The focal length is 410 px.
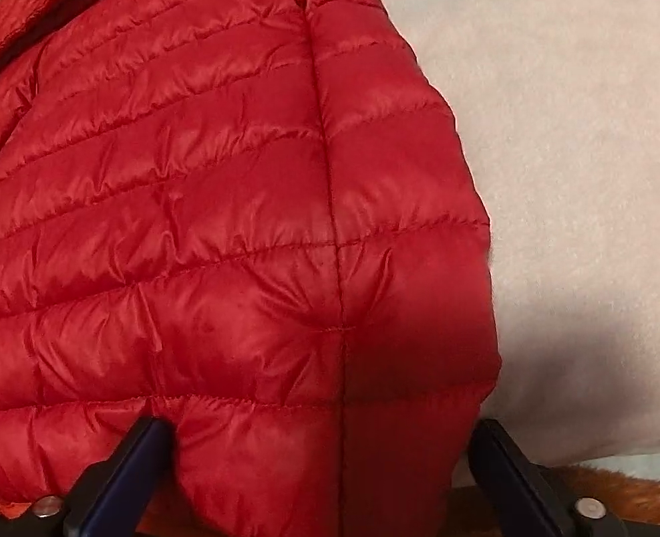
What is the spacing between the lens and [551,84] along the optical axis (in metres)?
0.109

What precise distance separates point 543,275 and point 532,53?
3.12 inches

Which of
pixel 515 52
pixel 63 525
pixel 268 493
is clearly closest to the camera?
pixel 63 525

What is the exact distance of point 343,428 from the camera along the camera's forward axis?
93 mm

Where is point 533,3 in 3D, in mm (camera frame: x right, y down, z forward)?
(81, -109, 126)

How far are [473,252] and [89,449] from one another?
126 millimetres

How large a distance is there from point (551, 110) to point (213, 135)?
0.349ft

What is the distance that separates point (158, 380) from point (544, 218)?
0.115m

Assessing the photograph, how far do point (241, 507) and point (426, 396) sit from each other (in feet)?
0.180

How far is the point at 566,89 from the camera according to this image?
107 millimetres

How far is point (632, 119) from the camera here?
97 mm

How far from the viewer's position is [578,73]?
10.7 centimetres

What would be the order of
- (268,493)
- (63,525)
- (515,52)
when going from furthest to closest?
(515,52)
(268,493)
(63,525)

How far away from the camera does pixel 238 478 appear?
0.091 metres

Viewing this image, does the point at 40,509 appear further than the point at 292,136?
No

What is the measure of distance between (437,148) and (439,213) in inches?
0.82

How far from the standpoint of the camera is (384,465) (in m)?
0.090

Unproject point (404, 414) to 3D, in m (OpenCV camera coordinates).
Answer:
(0.018, 0.035, 0.093)

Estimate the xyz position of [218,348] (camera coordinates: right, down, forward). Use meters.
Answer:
(-0.028, 0.020, 0.099)

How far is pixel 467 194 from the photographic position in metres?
0.103

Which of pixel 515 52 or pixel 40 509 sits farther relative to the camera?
pixel 515 52

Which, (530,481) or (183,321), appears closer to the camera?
(530,481)

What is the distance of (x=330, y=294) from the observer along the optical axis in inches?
3.86
